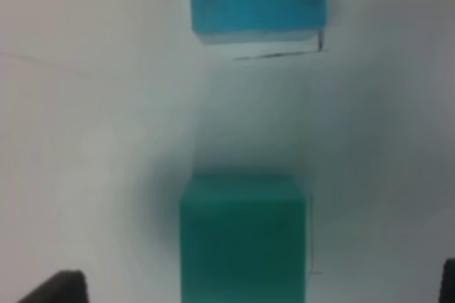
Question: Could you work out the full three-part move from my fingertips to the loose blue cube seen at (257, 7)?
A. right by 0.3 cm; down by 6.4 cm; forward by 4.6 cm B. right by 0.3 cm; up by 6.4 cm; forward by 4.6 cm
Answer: B.

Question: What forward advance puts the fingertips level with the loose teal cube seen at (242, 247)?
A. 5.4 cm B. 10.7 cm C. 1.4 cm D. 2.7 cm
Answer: D.

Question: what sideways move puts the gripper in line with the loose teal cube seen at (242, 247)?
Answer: Left by 0.2 cm

